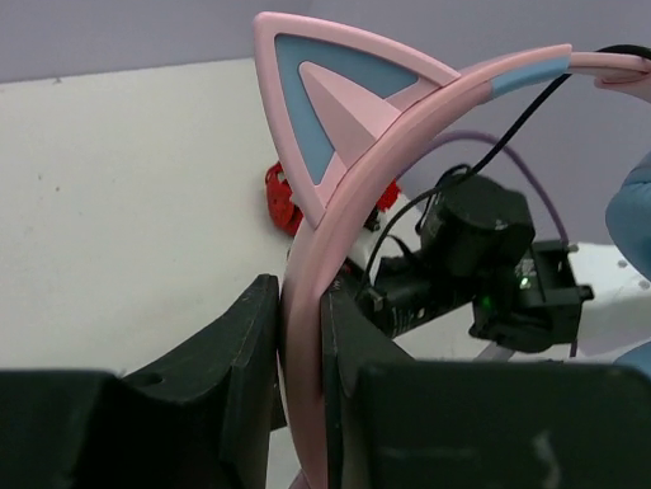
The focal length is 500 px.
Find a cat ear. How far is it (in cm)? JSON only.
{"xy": [335, 81], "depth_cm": 12.6}
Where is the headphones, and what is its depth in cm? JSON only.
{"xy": [358, 103], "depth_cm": 12.7}
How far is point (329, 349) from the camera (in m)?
0.090
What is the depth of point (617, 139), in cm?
69.5
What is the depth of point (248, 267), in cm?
66.6
